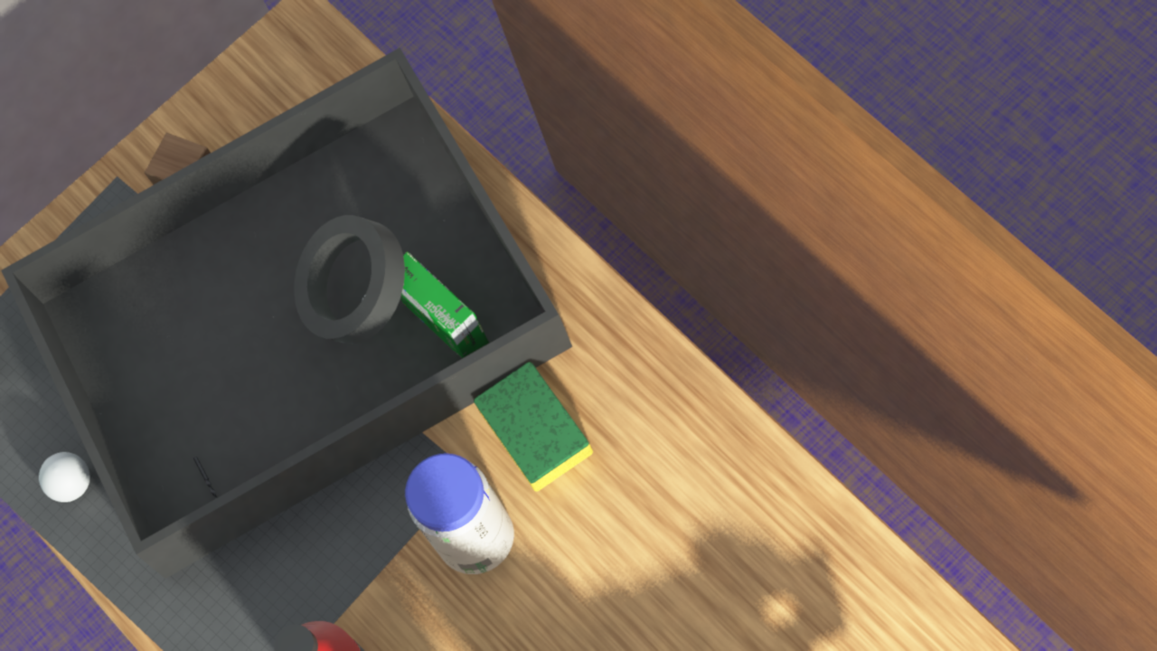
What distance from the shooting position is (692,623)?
1834 mm

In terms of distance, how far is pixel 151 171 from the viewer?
201.9 centimetres

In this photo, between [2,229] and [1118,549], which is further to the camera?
[2,229]

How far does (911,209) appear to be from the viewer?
5.917 ft

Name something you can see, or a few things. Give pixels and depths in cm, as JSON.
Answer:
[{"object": "jar", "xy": [459, 514], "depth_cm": 175.6}, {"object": "box", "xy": [441, 309], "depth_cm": 189.0}]

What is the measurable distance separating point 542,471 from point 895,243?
0.355m

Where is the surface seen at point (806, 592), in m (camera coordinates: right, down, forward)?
(0.185, 0.217, 1.829)

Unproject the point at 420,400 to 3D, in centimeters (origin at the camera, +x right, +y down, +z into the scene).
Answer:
(-13.1, 6.2, 187.5)

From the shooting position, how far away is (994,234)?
1.726 metres

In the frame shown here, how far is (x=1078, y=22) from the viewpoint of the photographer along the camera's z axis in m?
2.762

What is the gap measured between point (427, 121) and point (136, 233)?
279mm

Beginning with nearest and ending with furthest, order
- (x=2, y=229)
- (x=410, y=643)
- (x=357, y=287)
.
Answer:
(x=410, y=643) → (x=357, y=287) → (x=2, y=229)

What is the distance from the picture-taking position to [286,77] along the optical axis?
208.4 cm

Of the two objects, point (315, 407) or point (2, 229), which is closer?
point (315, 407)

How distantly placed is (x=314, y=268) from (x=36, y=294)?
26.7 cm

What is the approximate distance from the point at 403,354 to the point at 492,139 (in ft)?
2.981

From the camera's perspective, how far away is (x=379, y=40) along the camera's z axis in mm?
2906

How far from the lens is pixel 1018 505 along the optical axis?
221.8cm
